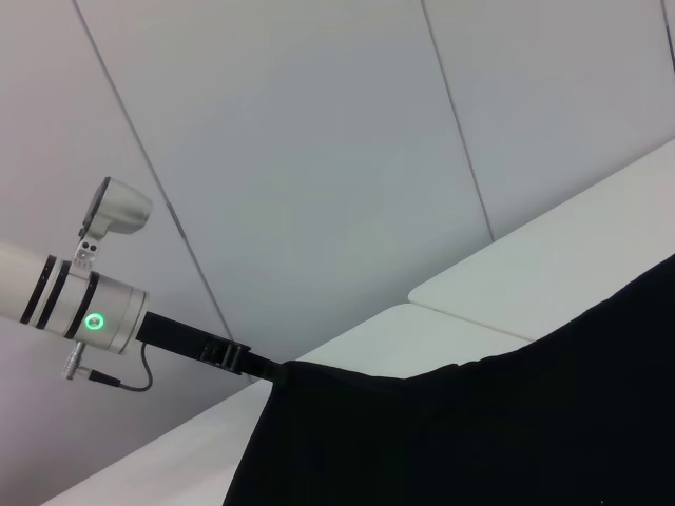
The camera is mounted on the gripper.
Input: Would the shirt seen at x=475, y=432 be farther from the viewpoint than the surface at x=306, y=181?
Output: no
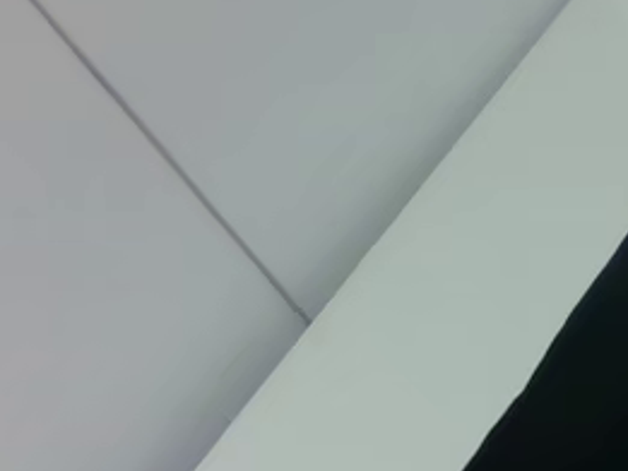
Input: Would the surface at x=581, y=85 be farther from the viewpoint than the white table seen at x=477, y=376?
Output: yes
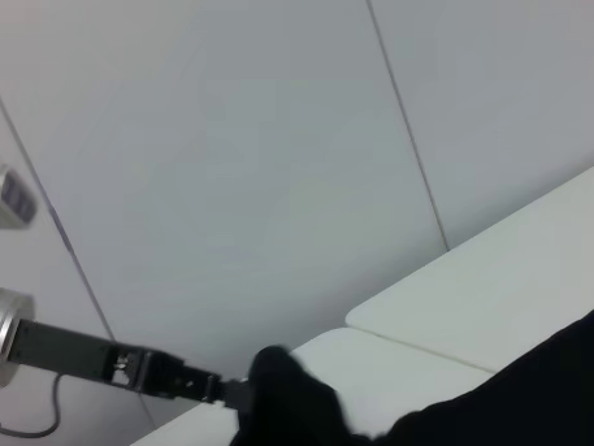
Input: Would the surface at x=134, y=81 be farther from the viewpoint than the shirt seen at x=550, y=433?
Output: yes
